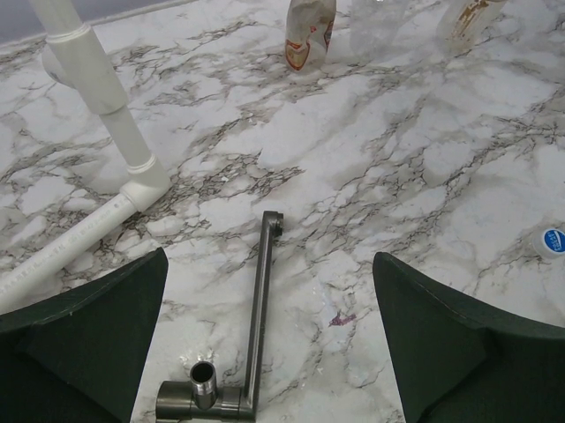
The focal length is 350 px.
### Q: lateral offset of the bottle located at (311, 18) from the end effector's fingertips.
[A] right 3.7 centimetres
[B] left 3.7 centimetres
A

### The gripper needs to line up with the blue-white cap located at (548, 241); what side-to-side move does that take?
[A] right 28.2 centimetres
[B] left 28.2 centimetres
A

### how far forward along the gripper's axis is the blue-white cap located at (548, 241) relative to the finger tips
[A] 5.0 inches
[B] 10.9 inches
A

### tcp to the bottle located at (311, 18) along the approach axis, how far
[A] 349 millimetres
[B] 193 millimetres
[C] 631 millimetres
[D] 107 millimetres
A

